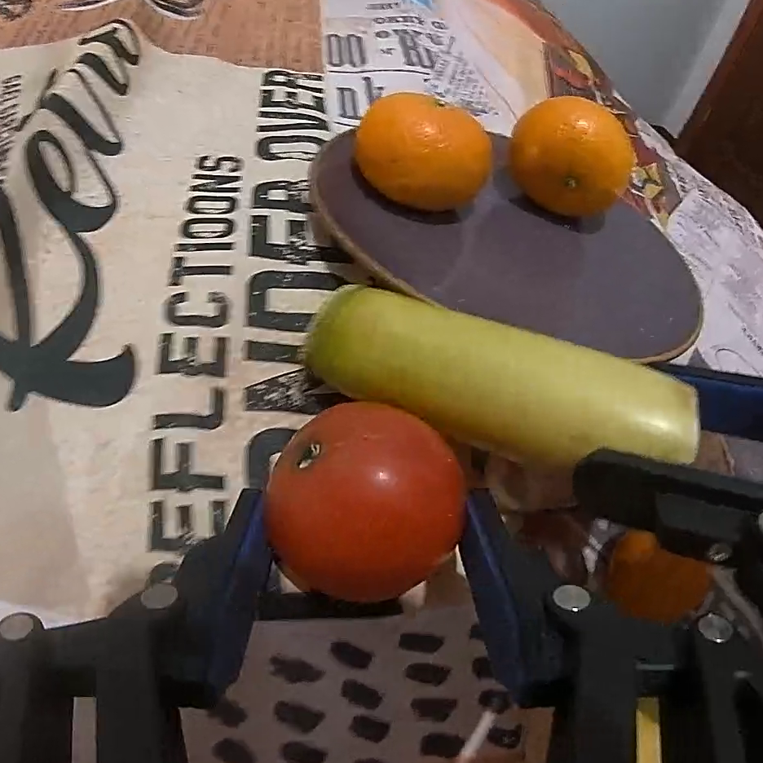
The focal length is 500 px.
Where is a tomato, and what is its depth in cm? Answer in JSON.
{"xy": [364, 509], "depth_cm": 10.1}
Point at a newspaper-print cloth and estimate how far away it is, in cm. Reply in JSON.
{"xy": [11, 328], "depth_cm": 14.5}
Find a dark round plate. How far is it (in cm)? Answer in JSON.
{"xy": [609, 284], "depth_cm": 22.1}
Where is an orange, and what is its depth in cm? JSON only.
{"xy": [423, 152], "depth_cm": 19.6}
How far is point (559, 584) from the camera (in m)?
0.081
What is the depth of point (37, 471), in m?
0.124
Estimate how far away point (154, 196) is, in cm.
20.1
